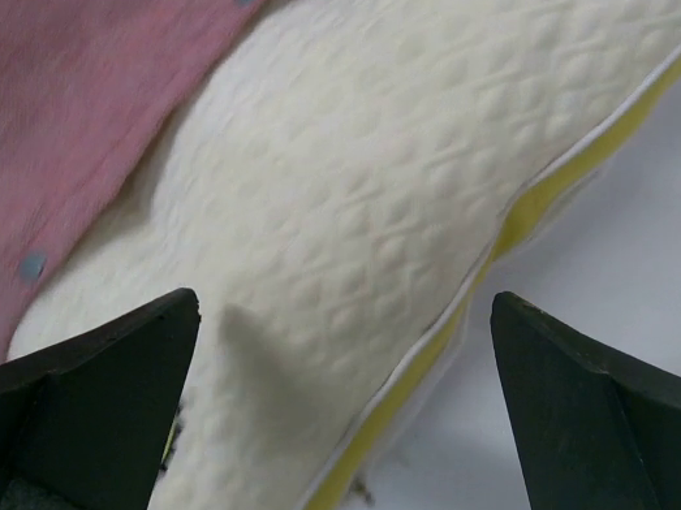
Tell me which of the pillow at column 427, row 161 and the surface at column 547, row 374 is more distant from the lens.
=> the pillow at column 427, row 161
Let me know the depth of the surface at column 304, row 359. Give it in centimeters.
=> 15 cm
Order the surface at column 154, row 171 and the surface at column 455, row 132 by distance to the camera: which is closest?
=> the surface at column 455, row 132
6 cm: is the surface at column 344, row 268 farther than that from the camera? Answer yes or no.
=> yes
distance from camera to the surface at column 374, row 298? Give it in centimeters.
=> 15 cm
